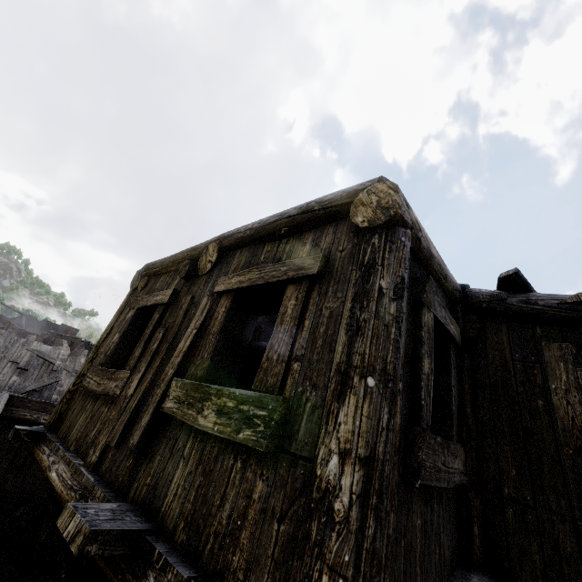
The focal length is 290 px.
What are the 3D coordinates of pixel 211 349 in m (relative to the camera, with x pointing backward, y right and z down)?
(-2.65, -0.73, 0.53)

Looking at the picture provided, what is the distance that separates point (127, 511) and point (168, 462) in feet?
1.20

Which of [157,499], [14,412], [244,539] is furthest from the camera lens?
[14,412]

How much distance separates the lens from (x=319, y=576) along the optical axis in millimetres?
1206

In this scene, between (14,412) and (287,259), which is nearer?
(287,259)

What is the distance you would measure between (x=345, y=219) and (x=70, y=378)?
1645cm

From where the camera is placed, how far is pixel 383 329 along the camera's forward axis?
1.76 m

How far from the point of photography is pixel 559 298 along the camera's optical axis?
323 centimetres

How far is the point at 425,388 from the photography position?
2082 millimetres

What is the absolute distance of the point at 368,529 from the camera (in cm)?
129

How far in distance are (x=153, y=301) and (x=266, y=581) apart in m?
3.45

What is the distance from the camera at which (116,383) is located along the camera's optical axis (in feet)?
11.1

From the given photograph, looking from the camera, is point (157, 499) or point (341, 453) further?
point (157, 499)

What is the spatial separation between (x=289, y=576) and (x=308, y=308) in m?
1.45

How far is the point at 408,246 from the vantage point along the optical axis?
7.04ft

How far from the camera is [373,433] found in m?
1.48

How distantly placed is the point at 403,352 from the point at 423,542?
1.16 m

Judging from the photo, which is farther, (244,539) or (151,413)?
(151,413)

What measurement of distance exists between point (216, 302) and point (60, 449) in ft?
8.02

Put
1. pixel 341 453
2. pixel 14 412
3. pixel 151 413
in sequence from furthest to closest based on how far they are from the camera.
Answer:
1. pixel 14 412
2. pixel 151 413
3. pixel 341 453

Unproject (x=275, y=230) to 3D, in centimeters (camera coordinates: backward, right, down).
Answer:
(-308, -17, -64)

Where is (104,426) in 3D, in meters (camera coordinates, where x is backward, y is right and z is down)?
(-3.05, -1.96, 1.42)

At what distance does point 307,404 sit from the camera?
68.4 inches
